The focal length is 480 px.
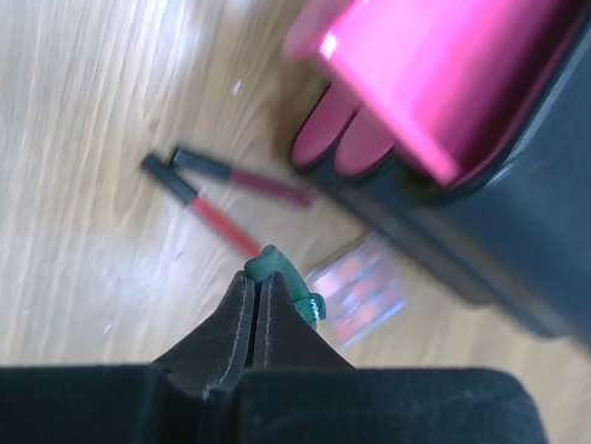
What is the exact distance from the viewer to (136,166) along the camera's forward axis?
0.293 meters

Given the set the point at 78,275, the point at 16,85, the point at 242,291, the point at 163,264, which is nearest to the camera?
the point at 242,291

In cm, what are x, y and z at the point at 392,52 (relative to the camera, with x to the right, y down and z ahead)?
(3.9, -6.9, 19.5)

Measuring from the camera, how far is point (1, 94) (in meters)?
0.256

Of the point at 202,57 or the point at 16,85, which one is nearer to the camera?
the point at 16,85

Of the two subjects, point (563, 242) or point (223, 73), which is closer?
point (563, 242)

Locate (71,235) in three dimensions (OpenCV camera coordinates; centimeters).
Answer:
(-13.6, 0.8, 28.5)

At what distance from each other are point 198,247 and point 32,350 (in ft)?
0.395

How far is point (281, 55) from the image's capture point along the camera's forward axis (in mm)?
318

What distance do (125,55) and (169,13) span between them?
3.7cm

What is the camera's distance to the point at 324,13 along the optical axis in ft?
0.532

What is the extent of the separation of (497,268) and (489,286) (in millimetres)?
48

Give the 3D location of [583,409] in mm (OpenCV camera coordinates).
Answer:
(325, 212, 544)

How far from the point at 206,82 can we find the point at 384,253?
0.621 feet

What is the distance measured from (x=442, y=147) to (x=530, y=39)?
0.068 meters

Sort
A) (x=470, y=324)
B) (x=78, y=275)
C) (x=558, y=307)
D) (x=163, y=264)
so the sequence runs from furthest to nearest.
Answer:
1. (x=470, y=324)
2. (x=163, y=264)
3. (x=78, y=275)
4. (x=558, y=307)

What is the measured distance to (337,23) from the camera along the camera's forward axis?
0.151 metres

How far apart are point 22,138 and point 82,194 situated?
45mm

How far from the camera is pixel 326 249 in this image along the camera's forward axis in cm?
36.1

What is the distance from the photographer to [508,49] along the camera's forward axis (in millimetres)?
221

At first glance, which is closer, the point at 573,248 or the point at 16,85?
the point at 573,248

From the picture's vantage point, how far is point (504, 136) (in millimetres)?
176

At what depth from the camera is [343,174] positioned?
0.813ft
